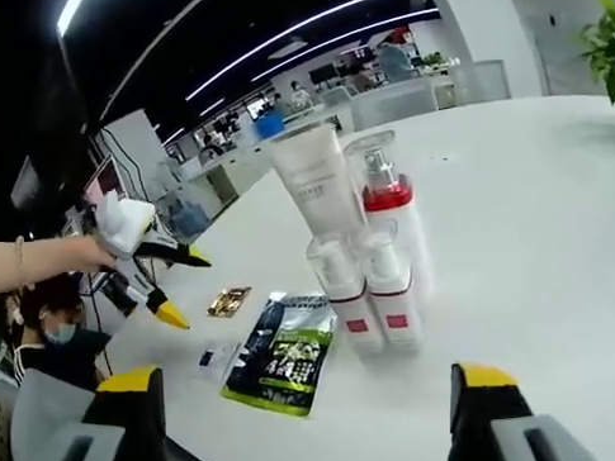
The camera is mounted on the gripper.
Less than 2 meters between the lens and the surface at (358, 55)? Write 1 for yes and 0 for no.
0
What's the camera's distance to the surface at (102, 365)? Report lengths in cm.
About 39.9 centimeters.
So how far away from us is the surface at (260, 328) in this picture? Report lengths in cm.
The surface at (260, 328) sits about 31.1 centimeters away.
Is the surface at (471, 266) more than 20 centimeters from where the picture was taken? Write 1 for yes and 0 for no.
1
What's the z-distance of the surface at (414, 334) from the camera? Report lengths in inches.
Estimated at 7.2 inches.
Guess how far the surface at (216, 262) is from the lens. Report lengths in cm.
About 56.0 centimeters from the camera.
